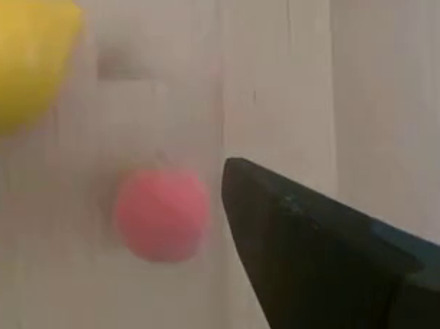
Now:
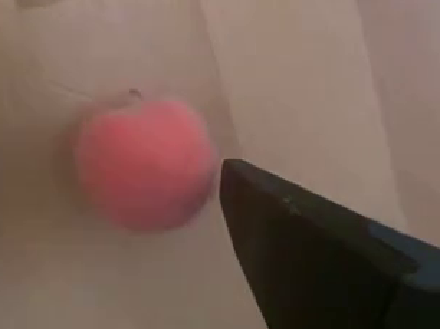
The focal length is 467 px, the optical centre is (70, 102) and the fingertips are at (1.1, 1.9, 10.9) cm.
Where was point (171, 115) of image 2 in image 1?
[185, 176]
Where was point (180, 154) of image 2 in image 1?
[191, 208]
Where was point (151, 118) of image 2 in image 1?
[174, 178]
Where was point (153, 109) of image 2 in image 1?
[173, 169]
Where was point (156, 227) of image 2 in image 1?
[163, 258]
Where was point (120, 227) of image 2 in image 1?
[137, 253]
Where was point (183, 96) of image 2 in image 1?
[196, 167]
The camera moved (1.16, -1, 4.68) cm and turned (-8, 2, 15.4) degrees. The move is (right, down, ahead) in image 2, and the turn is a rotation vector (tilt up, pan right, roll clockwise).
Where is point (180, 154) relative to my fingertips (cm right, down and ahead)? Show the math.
Match in image 1: (191, 208)
Lens distortion: small
Corrected for the turn = (191, 208) rotated by (8, -2, -15.4) degrees = (187, 109)
Parallax in y = 109 − 154 = -45 px
Pixels from centre = 109 − 102 = 7 px
Depth = (focal length × move down − pixels from centre × move ahead) / parallax = (467 × (-1) − 7 × 4.68) / (-45) = (-467 − 32.76) / (-45) = -499.76 / (-45) = 11.1 cm
Right of the camera = (x − centre x) × depth / focal length = (180 − 70) × 11.1 / 467 = 2.6 cm
Down from the camera = (y − centre y) × depth / focal length = (154 − 102) × 11.1 / 467 = 1.2 cm
From the fingertips = (right, down, depth) − fingertips = (2.6, 1.2, 11.1) − (1.1, 1.9, 10.9) = (1.5, -0.7, 0.2) cm
Is that point where the fingertips would close? yes
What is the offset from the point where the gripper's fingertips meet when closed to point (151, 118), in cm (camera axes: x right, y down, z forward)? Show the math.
Match in image 1: (174, 178)
Lens distortion: small
Corrected for the turn = (174, 178) rotated by (8, -2, -15.4) degrees = (164, 85)
Parallax in y = 85 − 118 = -33 px
Pixels from centre = 85 − 102 = -17 px
Depth = (focal length × move down − pixels from centre × move ahead) / parallax = (467 × (-1) − (-17) × 4.68) / (-33) = (-467 − (-79.56)) / (-33) = -387.44 / (-33) = 11.7 cm
Right of the camera = (x − centre x) × depth / focal length = (151 − 70) × 11.7 / 467 = 2.0 cm
Down from the camera = (y − centre y) × depth / focal length = (118 − 102) × 11.7 / 467 = 0.4 cm
From the fingertips = (right, down, depth) − fingertips = (2.0, 0.4, 11.7) − (1.1, 1.9, 10.9) = (0.9, -1.5, 0.8) cm
Is that point where the fingertips would close? maybe
